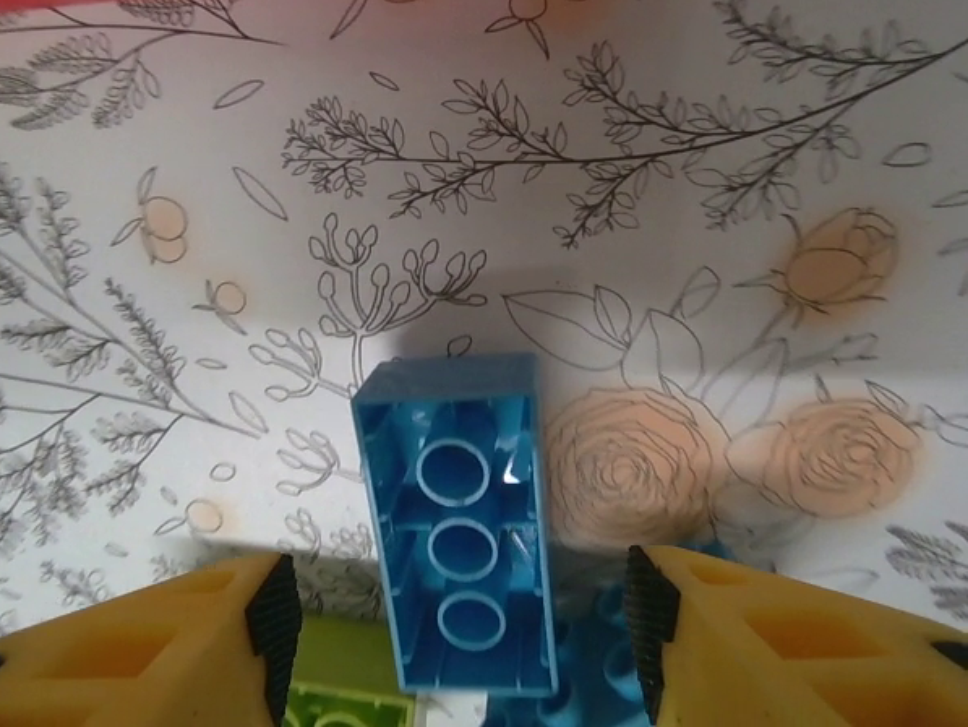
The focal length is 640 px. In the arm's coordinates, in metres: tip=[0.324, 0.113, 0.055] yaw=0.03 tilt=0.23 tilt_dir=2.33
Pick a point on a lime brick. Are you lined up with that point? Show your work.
Lime brick: at (344, 687)
Spot straight below the gripper: (478, 505)
Offset right in the picture ≈ -0.028 m
Offset up in the picture ≈ -0.046 m
Picture right, in the arm's axes = (cos(yaw), sin(yaw)) = (cos(0.03), sin(0.03)) = (1.000, 0.030)
Picture up, in the arm's axes = (-sin(yaw), cos(yaw)) = (-0.030, 1.000)
Move = offset right × picture right + offset up × picture up = -0.028 × (1.000, 0.030) + (-0.046) × (-0.030, 1.000) = (-0.027, -0.047) m
Goal = tip + move = (0.324, 0.113) + (-0.027, -0.047) = (0.297, 0.066) m
Distance to move = √((-0.027)² + (-0.047)²) = 0.054 m
Lined up (within 0.02 m)? 0.054 ≥ 0.02, so no
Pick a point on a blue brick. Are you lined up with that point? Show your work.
Blue brick: at (453, 534)
Spot straight below the gripper: (478, 505)
Offset right in the picture ≈ -0.005 m
Offset up in the picture ≈ -0.009 m
Picture right, in the arm's axes = (cos(yaw), sin(yaw)) = (cos(0.03), sin(0.03)) = (1.000, 0.030)
Picture up, in the arm's axes = (-sin(yaw), cos(yaw)) = (-0.030, 1.000)
Move = offset right × picture right + offset up × picture up = -0.005 × (1.000, 0.030) + (-0.009) × (-0.030, 1.000) = (-0.005, -0.009) m
Goal = tip + move = (0.324, 0.113) + (-0.005, -0.009) = (0.319, 0.104) m
Distance to move = √((-0.005)² + (-0.009)²) = 0.010 m
Lined up (within 0.02 m)? 0.010 < 0.02, so yes
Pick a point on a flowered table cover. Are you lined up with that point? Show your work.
Flowered table cover: at (741, 192)
Spot straight below the gripper: (478, 505)
Offset right in the picture ≈ 0.046 m
Offset up in the picture ≈ 0.054 m
Picture right, in the arm's axes = (cos(yaw), sin(yaw)) = (cos(0.03), sin(0.03)) = (1.000, 0.030)
Picture up, in the arm's axes = (-sin(yaw), cos(yaw)) = (-0.030, 1.000)
Move = offset right × picture right + offset up × picture up = 0.046 × (1.000, 0.030) + 0.054 × (-0.030, 1.000) = (0.044, 0.055) m
Goal = tip + move = (0.324, 0.113) + (0.044, 0.055) = (0.368, 0.168) m
Distance to move = √(0.044² + 0.055²) = 0.070 m
Lined up (within 0.02 m)? 0.070 ≥ 0.02, so no
